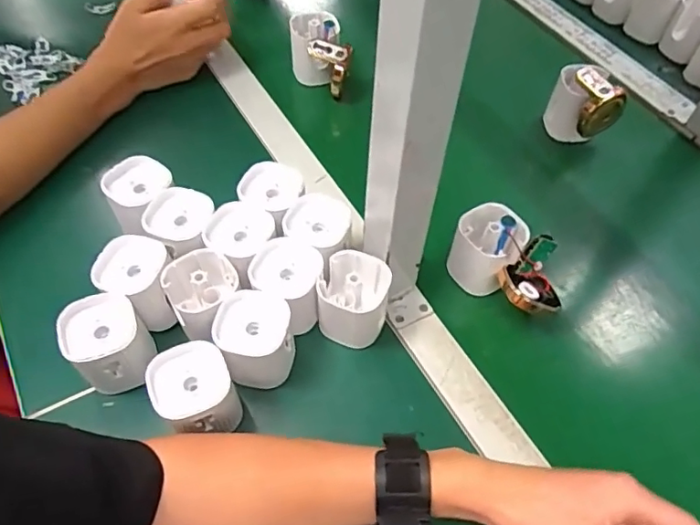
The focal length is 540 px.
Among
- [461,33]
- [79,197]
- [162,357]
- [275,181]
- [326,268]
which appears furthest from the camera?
[79,197]

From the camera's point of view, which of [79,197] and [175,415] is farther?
[79,197]

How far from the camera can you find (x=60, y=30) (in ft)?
2.497

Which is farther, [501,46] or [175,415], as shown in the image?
[501,46]

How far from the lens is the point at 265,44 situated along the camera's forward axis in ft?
2.525

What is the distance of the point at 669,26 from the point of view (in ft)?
2.377

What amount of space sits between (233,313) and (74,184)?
10.92 inches

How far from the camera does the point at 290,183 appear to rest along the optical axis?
0.495 m

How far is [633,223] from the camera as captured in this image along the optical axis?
66.0 centimetres

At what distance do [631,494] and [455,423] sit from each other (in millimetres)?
140

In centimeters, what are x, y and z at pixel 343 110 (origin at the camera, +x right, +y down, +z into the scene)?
(-0.9, -18.5, 68.1)

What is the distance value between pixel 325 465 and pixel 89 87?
1.565 feet

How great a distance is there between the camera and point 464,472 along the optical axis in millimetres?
333

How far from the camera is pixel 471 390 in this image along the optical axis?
1.459 ft

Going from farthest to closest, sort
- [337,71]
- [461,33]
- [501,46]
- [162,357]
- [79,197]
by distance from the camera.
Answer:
[501,46] → [337,71] → [79,197] → [162,357] → [461,33]

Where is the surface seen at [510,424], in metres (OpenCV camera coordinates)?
(0.130, 0.132, 0.432)

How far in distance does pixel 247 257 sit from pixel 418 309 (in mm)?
160

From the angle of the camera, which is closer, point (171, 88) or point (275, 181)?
point (275, 181)

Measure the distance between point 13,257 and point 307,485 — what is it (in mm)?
396

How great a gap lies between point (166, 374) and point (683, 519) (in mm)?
346

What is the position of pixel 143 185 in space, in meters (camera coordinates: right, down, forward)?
(-0.187, -0.068, 0.498)

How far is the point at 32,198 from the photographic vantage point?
0.557m

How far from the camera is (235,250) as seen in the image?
45.6cm
